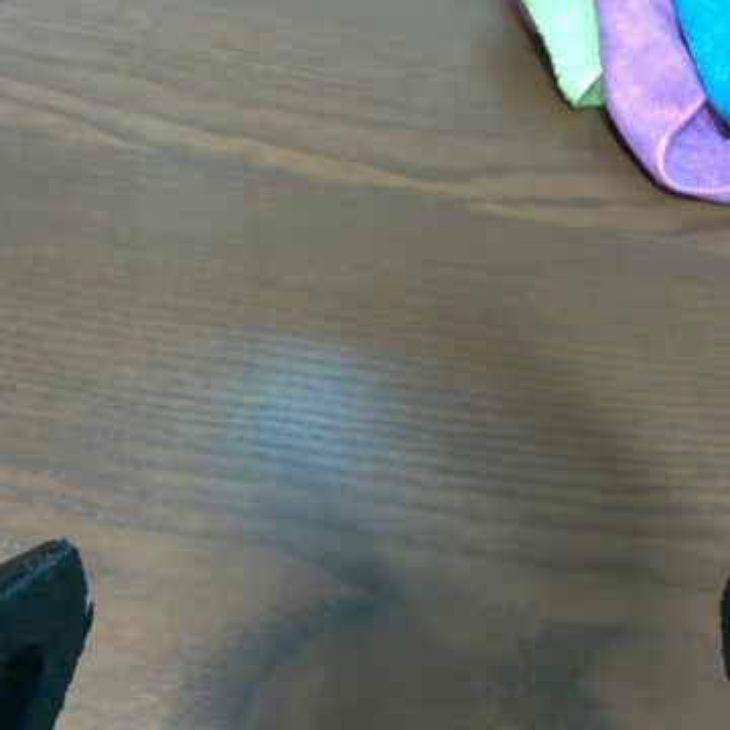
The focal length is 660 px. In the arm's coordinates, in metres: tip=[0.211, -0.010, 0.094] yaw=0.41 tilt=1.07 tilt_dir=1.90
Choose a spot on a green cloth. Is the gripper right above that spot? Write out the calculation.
Green cloth: at (574, 71)
Going straight down, the gripper lands at: (342, 718)
Offset right in the image ≈ 0.105 m
Offset up in the image ≈ 0.306 m
Image right, in the arm's axes = (cos(yaw), sin(yaw)) = (cos(0.41), sin(0.41)) = (0.917, 0.399)
Image up, in the arm's axes = (-sin(yaw), cos(yaw)) = (-0.399, 0.917)
Move = offset right · image right + offset up · image up = 0.105 · (0.917, 0.399) + 0.306 · (-0.399, 0.917) = (-0.026, 0.322) m
Target = tip + move = (0.211, -0.010) + (-0.026, 0.322) = (0.185, 0.312) m
Distance to move = √((-0.026)² + 0.322²) = 0.323 m
Lined up (within 0.02 m)? 0.323 ≥ 0.02, so no
